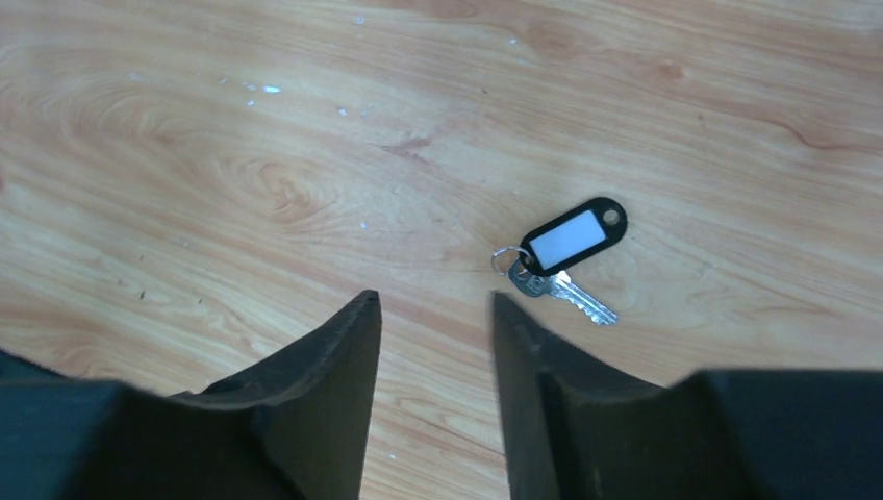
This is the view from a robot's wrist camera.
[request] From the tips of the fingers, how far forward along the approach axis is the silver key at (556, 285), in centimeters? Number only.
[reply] 3.5
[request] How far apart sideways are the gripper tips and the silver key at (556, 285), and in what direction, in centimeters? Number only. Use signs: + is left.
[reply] -6.0
